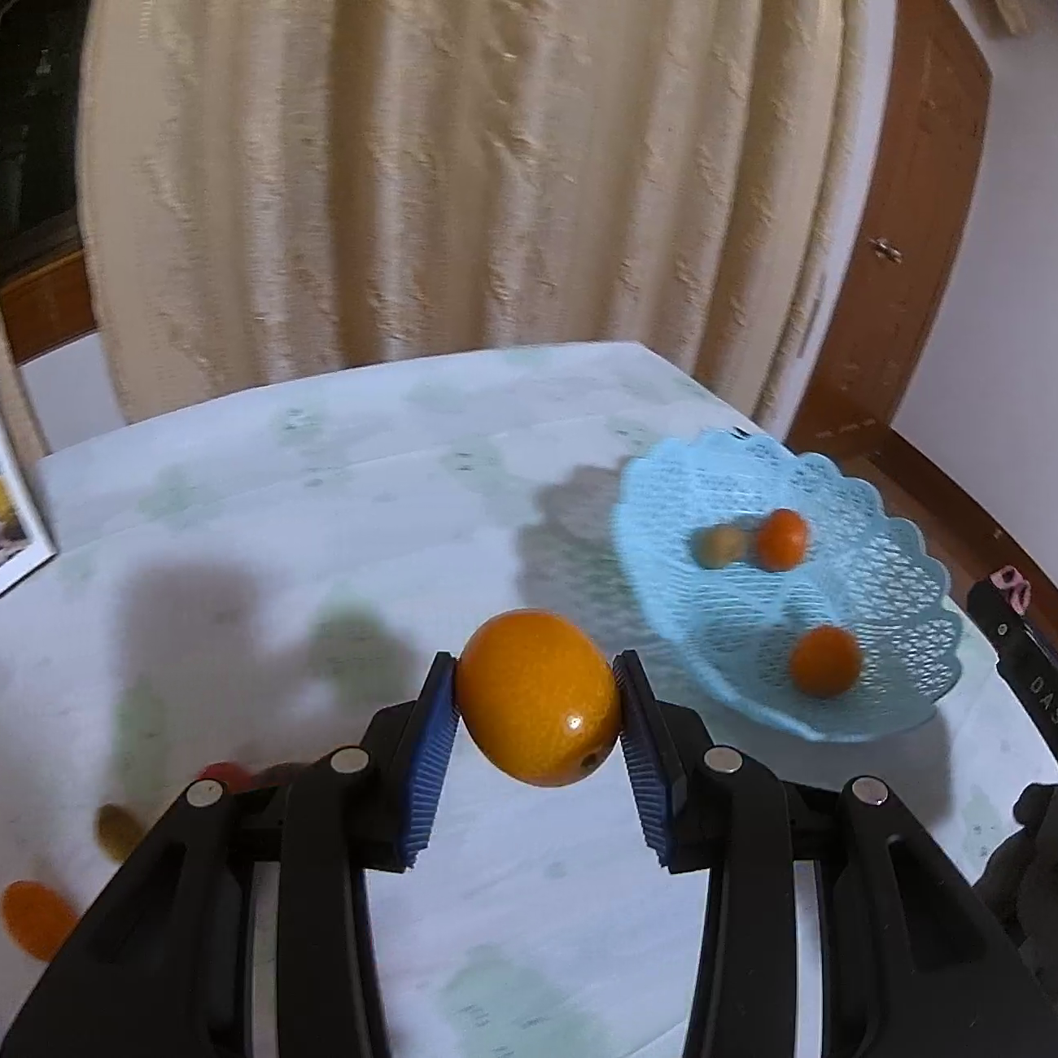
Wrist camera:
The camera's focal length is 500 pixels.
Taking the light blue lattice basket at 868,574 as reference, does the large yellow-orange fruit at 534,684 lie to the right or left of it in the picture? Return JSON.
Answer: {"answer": "left"}
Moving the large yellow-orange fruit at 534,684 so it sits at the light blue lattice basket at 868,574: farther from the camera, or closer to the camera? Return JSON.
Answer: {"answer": "farther"}
